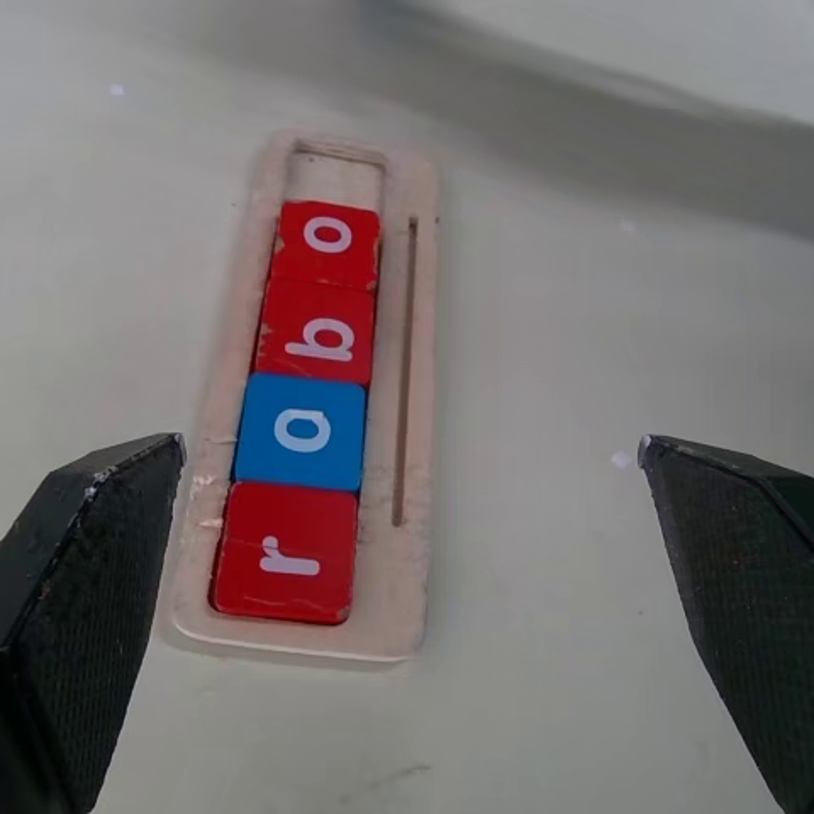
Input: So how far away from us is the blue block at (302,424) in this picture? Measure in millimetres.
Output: 164 mm
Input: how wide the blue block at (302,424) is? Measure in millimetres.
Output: 30 mm
